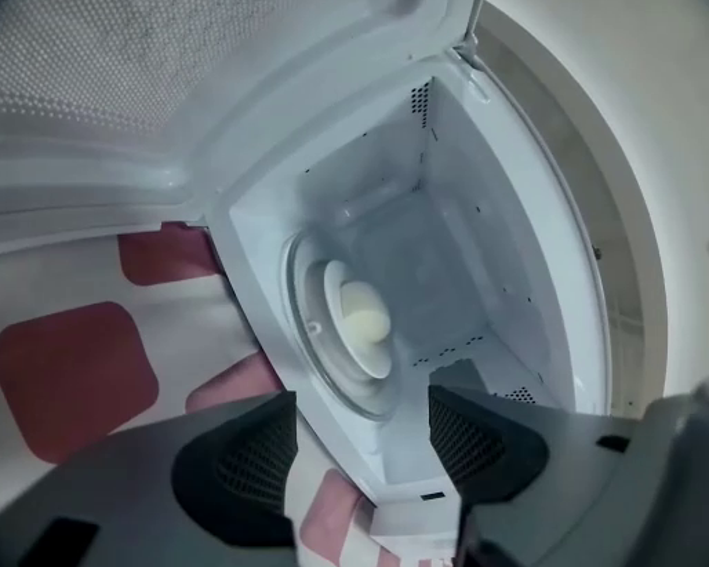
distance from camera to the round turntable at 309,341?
Approximately 16.0 cm.
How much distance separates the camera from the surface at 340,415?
About 15.0 cm from the camera.
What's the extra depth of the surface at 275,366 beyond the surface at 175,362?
4.6 cm.
